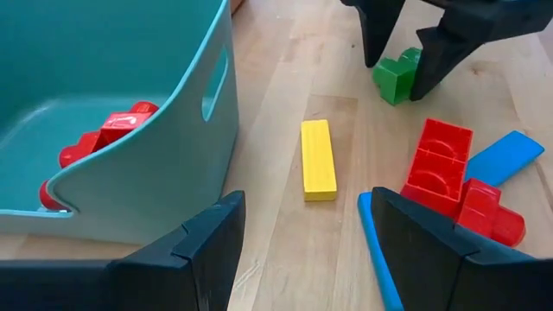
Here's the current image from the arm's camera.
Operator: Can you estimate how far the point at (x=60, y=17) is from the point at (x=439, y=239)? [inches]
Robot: 12.4 inches
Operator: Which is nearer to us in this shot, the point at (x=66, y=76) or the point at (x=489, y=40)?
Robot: the point at (x=489, y=40)
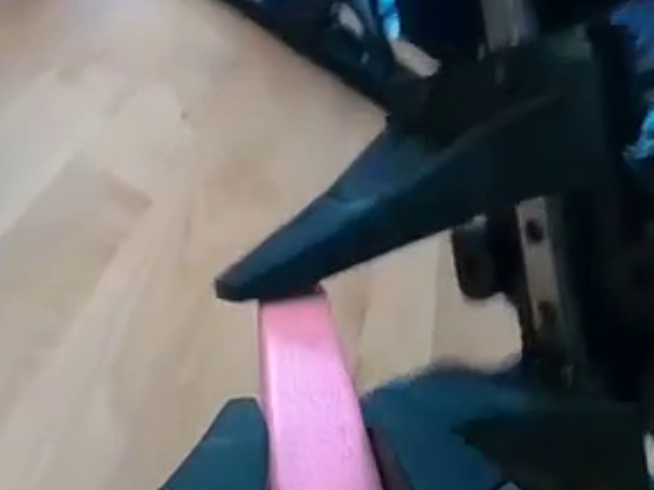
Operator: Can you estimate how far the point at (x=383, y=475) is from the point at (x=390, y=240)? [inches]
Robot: 2.9 inches
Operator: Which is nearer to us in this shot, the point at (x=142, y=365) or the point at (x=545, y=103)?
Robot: the point at (x=545, y=103)
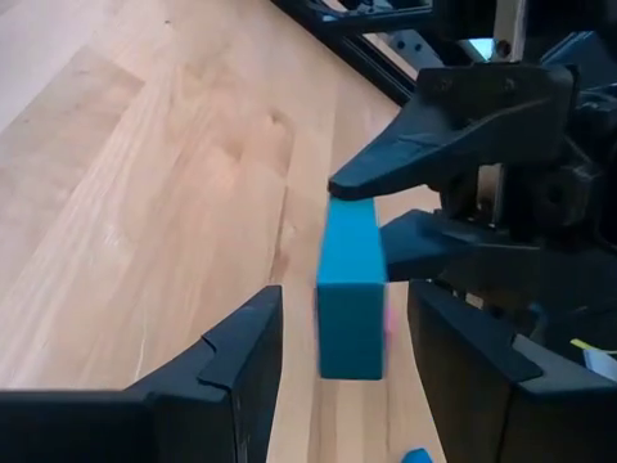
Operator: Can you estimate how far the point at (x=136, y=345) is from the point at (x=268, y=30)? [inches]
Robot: 15.9 inches
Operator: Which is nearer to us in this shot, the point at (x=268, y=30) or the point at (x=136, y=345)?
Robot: the point at (x=136, y=345)
